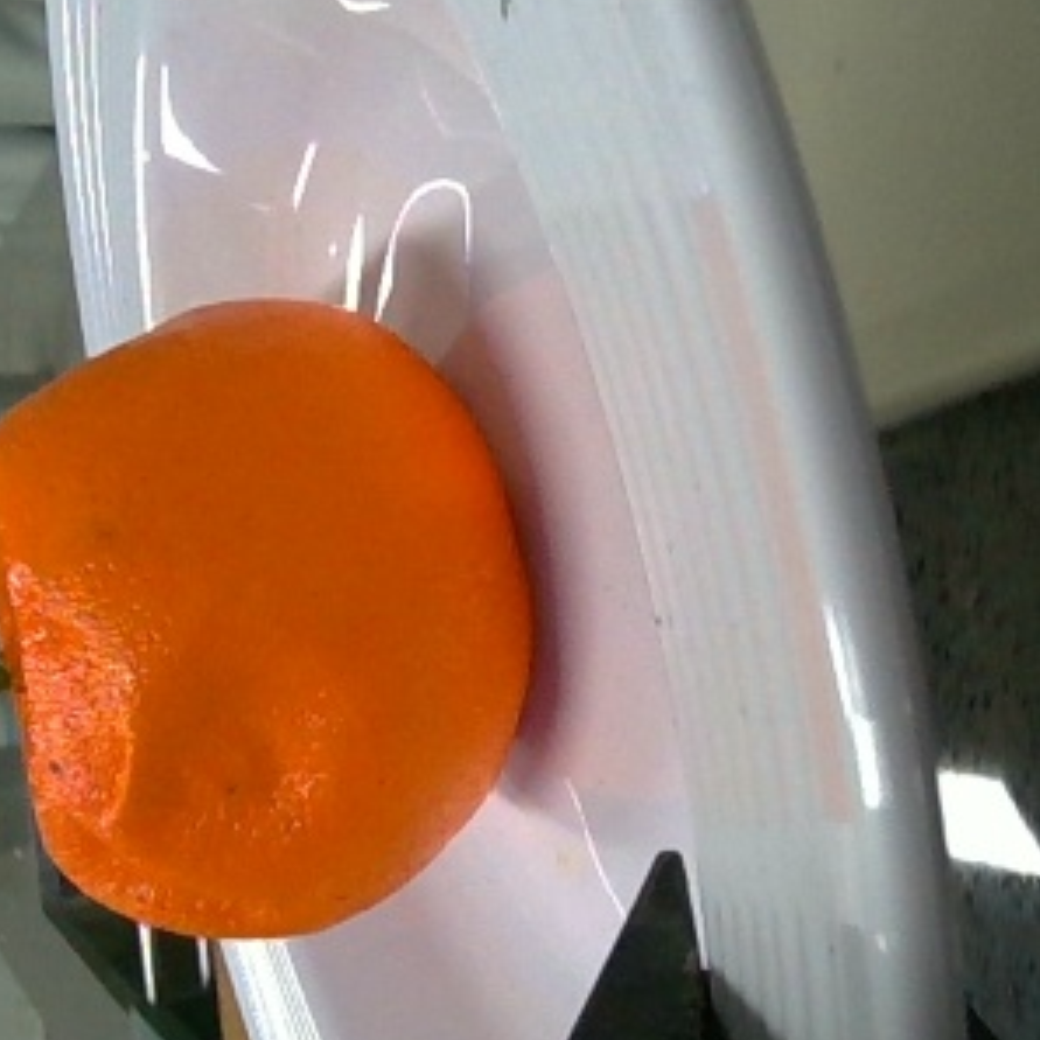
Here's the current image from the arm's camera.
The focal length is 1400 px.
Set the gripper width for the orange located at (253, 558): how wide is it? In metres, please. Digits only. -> 0.054
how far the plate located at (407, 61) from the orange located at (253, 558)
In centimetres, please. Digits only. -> 5.5
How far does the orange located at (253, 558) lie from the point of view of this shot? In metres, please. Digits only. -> 0.141
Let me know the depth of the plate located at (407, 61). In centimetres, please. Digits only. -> 14.8
